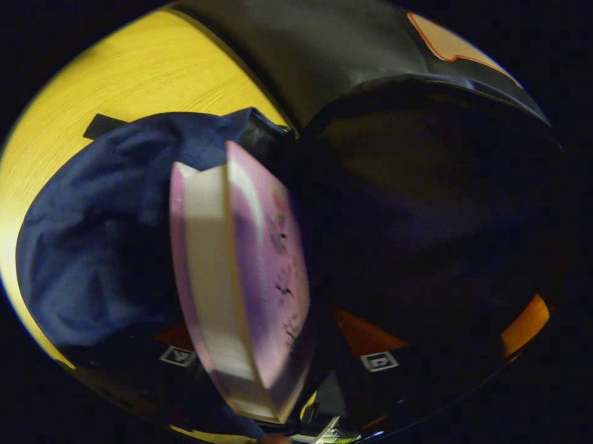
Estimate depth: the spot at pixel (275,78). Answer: That's 26.5 centimetres.
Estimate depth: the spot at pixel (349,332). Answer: That's 8.8 centimetres.
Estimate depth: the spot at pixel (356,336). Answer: That's 8.2 centimetres.
